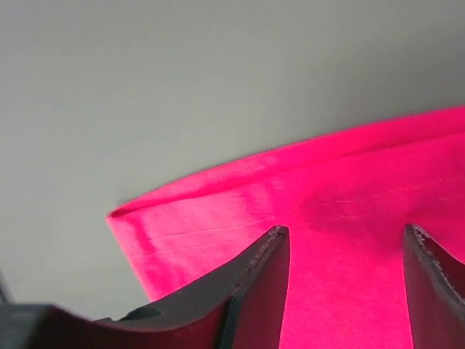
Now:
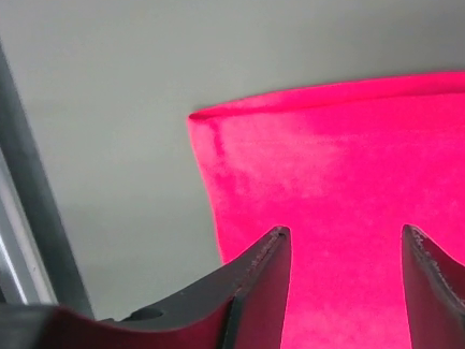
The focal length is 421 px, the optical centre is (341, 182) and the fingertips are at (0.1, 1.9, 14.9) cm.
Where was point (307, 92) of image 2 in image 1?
[230, 170]
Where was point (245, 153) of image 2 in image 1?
[174, 246]
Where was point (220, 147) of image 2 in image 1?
[148, 243]
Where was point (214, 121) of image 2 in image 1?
[134, 216]
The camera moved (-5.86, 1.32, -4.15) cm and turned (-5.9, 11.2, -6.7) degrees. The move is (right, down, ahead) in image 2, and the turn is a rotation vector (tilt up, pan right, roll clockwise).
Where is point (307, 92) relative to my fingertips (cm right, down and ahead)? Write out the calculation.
Same point in image 1: (230, 170)
Lens distortion: small
Corrected for the turn = (230, 170) rotated by (5.9, -11.2, 6.7) degrees = (139, 105)
Parallax in x = 139 - 307 = -168 px
Pixels from centre = 139 - 341 = -202 px
Depth = (focal length * move right - pixels from centre * move ahead) / parallax = (421 * (-5.86) - (-202) * (-4.15)) / (-168) = (-2467.06 - 838.3) / (-168) = -3305.36 / (-168) = 19.7 cm
Right of the camera = (x - centre x) * depth / focal length = (307 - 341) * 19.7 / 421 = -1.6 cm
Down from the camera = (y - centre y) * depth / focal length = (92 - 182) * 19.7 / 421 = -4.2 cm
From the fingertips = (right, down, depth) - fingertips = (-1.6, -4.2, 19.7) - (0.1, 1.9, 14.9) = (-1.7, -6.1, 4.8) cm
Would the fingertips close on that exact spot? no
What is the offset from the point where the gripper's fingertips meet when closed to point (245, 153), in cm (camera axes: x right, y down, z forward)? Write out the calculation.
Same point in image 1: (174, 246)
Lens distortion: small
Corrected for the turn = (174, 246) rotated by (5.9, -11.2, 6.7) degrees = (67, 180)
Parallax in x = 67 - 245 = -178 px
Pixels from centre = 67 - 341 = -274 px
Depth = (focal length * move right - pixels from centre * move ahead) / parallax = (421 * (-5.86) - (-274) * (-4.15)) / (-178) = (-2467.06 - 1137.1) / (-178) = -3604.16 / (-178) = 20.2 cm
Right of the camera = (x - centre x) * depth / focal length = (245 - 341) * 20.2 / 421 = -4.6 cm
Down from the camera = (y - centre y) * depth / focal length = (153 - 182) * 20.2 / 421 = -1.4 cm
From the fingertips = (right, down, depth) - fingertips = (-4.6, -1.4, 20.2) - (0.1, 1.9, 14.9) = (-4.7, -3.3, 5.3) cm
Would the fingertips close on that exact spot? no
